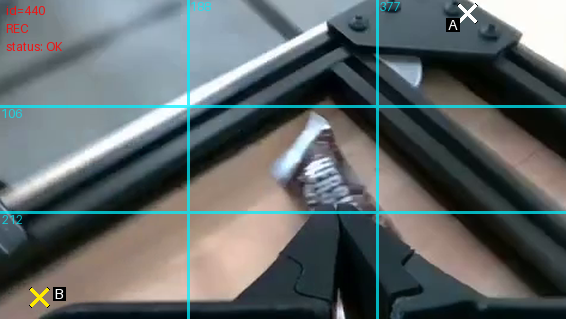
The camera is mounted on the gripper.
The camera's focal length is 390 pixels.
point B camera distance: 14.3 cm
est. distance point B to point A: 21.1 cm
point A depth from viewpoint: 17.5 cm
